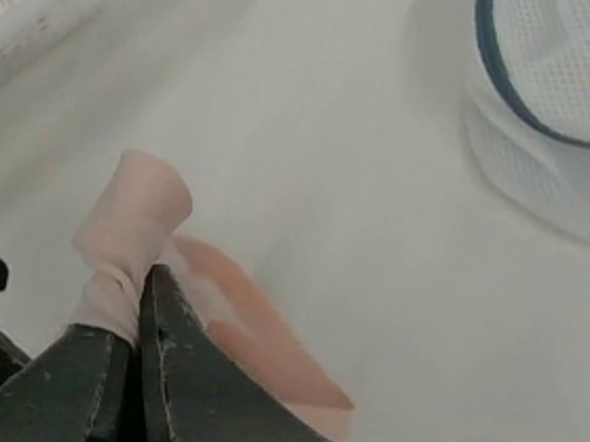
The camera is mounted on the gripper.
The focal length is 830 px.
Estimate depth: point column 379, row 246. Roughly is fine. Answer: 20 inches
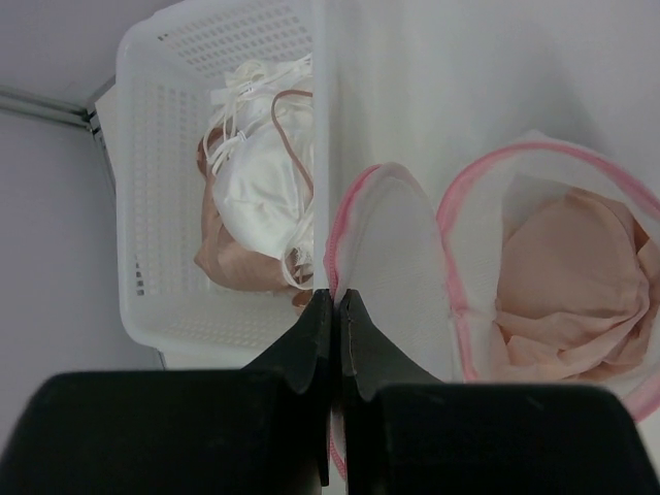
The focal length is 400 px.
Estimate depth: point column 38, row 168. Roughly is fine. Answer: 24 inches
